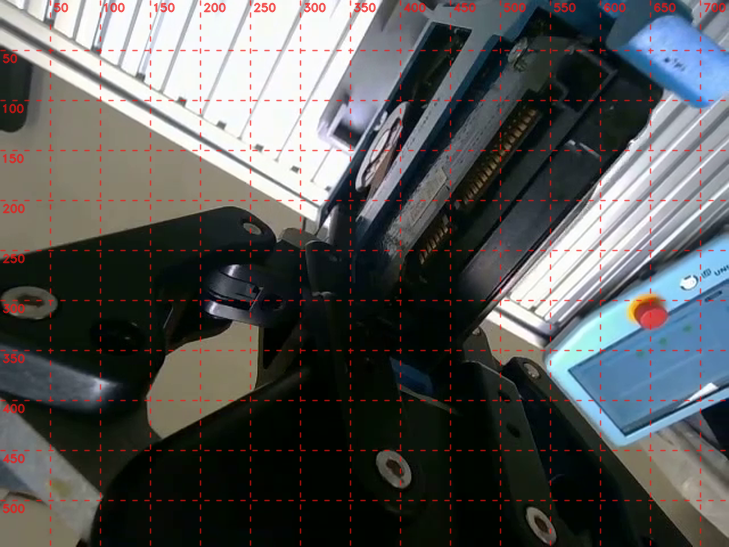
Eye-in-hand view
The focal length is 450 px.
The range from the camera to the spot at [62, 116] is 1.226 m.
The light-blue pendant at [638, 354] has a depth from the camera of 0.516 m.
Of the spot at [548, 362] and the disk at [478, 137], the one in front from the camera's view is the disk at [478, 137].
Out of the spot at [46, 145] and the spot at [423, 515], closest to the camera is the spot at [423, 515].
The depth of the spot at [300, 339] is 0.100 m.
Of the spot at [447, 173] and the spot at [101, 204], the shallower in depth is the spot at [447, 173].
